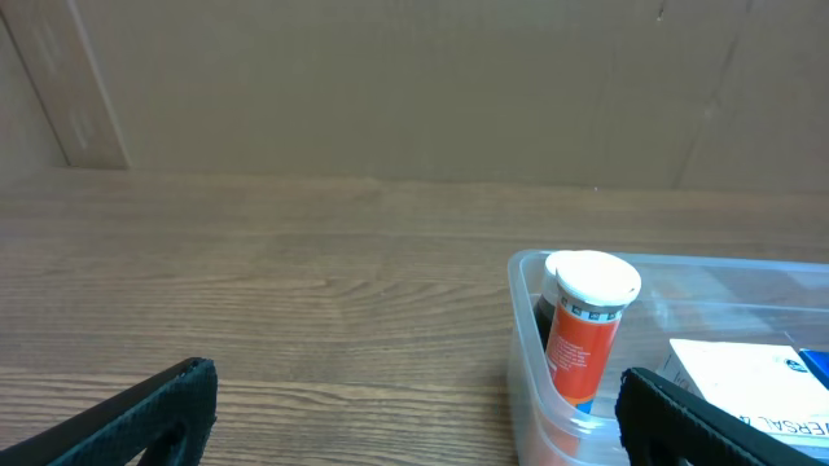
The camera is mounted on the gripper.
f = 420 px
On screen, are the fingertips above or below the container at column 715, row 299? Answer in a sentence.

The fingertips appear below the container at column 715, row 299 in the photo.

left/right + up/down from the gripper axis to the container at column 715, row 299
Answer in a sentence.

It's 7.9 in to the right and 3.5 in down in the gripper's frame.

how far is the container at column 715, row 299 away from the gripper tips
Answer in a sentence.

The gap from the gripper tips to the container at column 715, row 299 is around 10.7 in.

